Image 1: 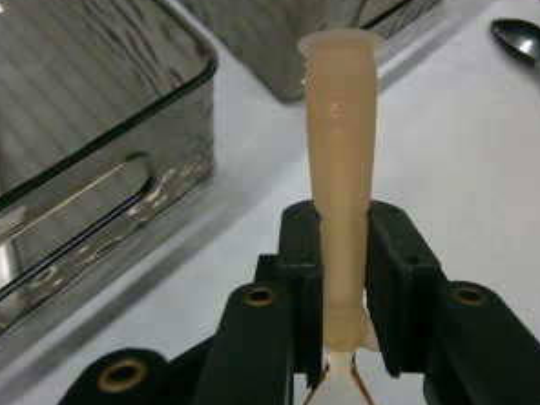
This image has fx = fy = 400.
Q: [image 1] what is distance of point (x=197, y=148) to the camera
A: ~15.8 cm
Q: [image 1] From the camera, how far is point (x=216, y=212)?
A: ~18.8 cm
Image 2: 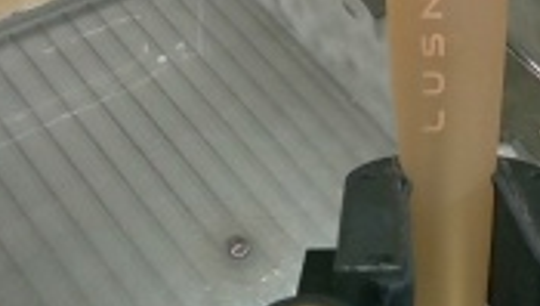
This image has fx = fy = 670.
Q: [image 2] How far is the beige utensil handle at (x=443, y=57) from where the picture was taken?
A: ~7.8 cm
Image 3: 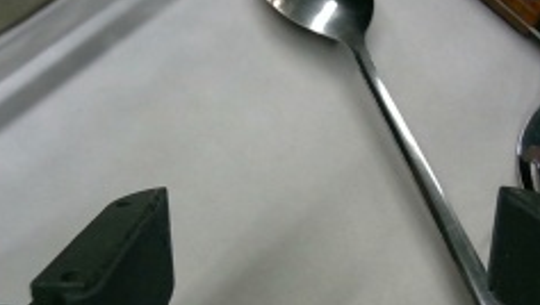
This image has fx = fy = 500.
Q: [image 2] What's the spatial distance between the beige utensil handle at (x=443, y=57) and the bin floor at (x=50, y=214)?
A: ~17.5 cm
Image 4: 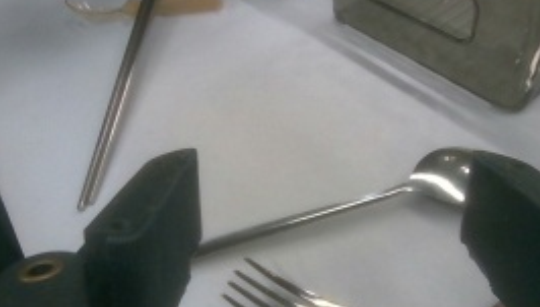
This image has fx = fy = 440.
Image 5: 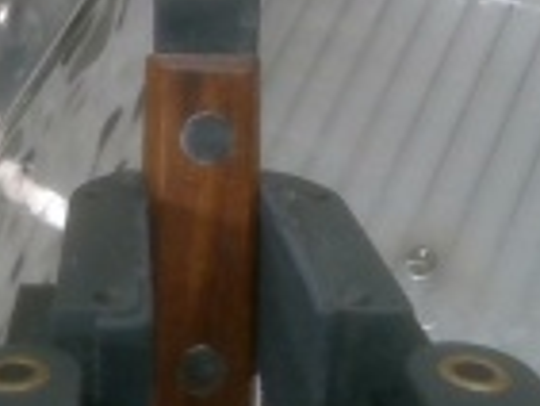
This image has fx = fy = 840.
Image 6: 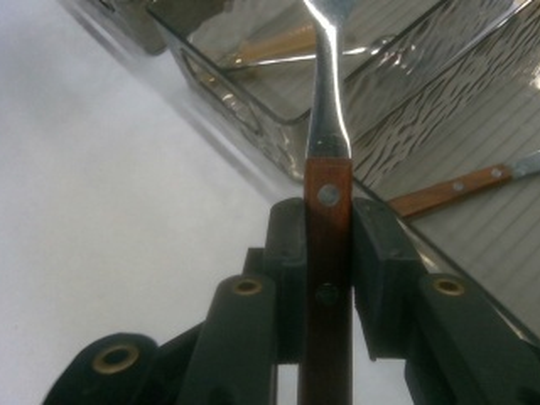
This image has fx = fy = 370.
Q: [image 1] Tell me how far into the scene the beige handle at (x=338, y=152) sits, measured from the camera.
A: ~7.9 cm
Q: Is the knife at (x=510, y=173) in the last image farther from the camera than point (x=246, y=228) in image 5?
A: yes
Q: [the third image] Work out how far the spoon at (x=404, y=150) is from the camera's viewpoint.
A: ~15.5 cm
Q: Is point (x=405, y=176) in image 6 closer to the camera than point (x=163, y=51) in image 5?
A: no
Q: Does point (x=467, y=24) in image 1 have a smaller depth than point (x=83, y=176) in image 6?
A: yes
